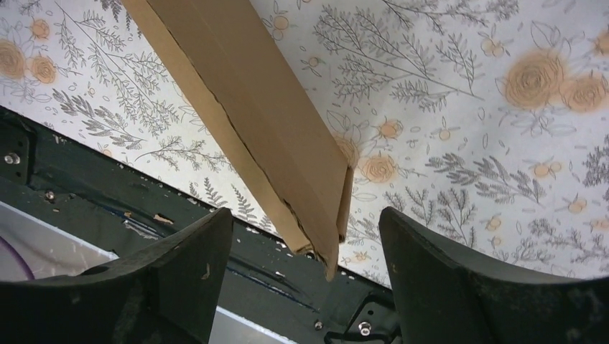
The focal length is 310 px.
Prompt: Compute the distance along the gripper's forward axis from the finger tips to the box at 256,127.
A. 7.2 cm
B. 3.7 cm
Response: B

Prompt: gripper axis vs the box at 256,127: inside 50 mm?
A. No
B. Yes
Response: B

